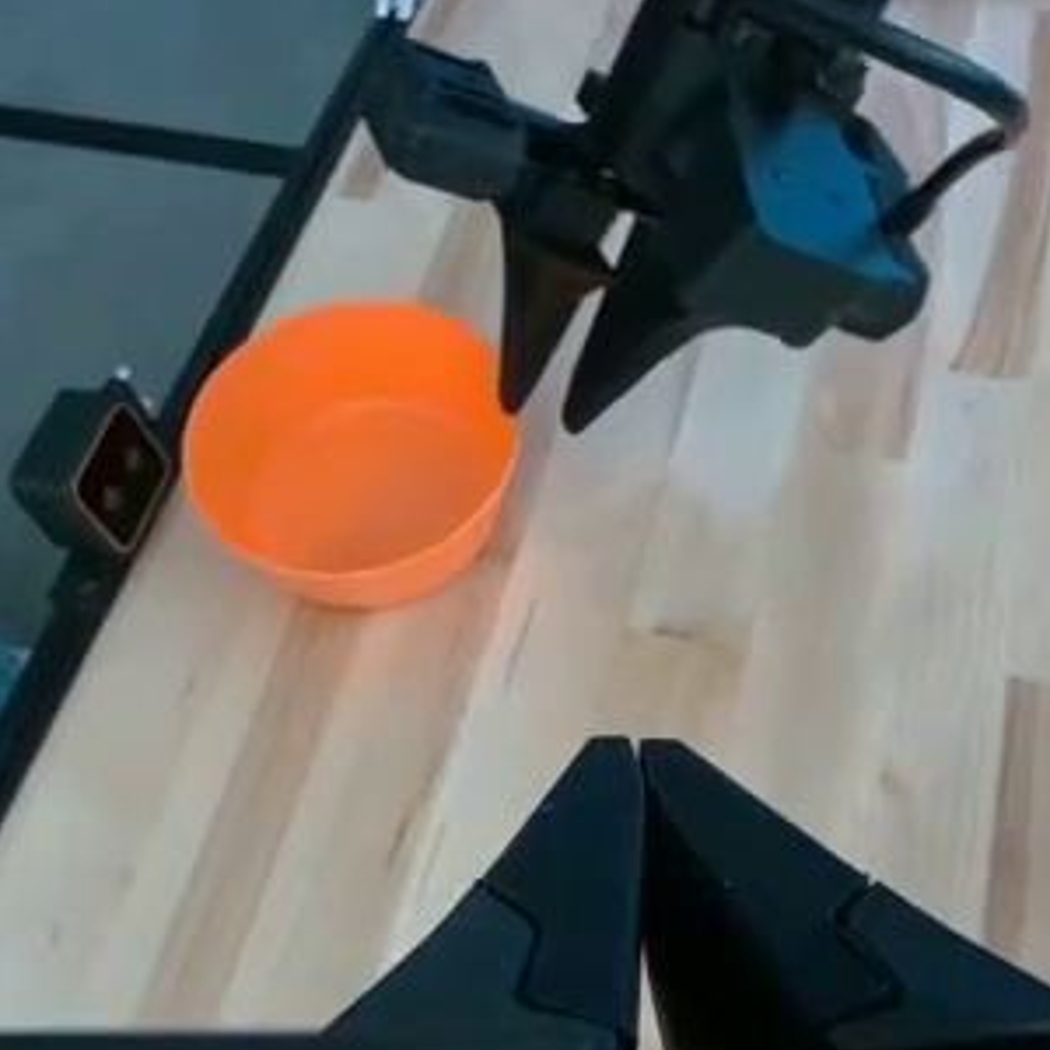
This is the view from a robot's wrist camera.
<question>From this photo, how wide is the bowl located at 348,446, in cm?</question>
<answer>11.8 centimetres</answer>
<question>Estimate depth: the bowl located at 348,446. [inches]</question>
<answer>17.5 inches</answer>
